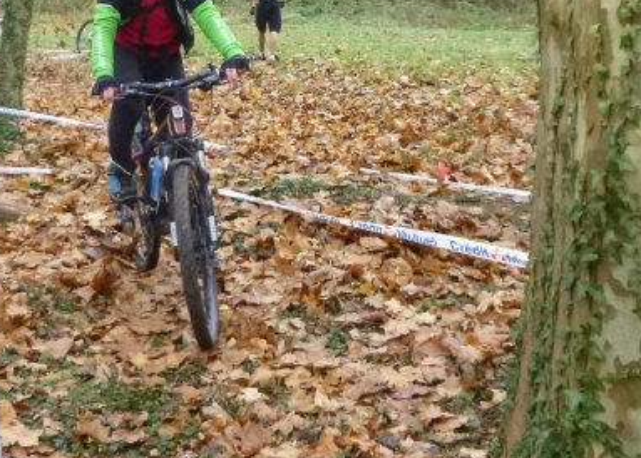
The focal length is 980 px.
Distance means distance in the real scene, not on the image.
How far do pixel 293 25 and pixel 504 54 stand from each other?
13.5 metres

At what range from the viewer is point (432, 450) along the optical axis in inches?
145

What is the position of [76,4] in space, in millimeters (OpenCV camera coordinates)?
(-6299, -5793, 24455)

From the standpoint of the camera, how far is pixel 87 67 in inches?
682

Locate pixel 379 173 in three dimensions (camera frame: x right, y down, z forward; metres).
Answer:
(0.45, -0.44, 7.72)

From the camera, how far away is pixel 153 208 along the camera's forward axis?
538cm

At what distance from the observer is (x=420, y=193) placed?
7.13 m

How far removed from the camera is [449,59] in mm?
17171

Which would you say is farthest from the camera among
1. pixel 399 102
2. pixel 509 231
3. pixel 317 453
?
pixel 399 102

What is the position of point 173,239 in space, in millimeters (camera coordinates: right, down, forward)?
(-766, 55, 5057)

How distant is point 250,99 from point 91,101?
2363mm

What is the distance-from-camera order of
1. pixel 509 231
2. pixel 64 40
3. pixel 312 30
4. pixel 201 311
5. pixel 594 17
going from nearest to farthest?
1. pixel 594 17
2. pixel 201 311
3. pixel 509 231
4. pixel 64 40
5. pixel 312 30

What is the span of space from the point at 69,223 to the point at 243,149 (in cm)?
244

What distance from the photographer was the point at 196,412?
4.15 m

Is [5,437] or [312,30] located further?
[312,30]

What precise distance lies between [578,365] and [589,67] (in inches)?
24.6

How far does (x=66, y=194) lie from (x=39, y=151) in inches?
66.8

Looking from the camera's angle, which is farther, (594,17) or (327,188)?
(327,188)

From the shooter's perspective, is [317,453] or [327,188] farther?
[327,188]

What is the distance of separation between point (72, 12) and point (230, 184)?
19878 mm

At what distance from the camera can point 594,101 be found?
2016 mm

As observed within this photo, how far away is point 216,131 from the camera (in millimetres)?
10098

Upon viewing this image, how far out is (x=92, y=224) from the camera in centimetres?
674
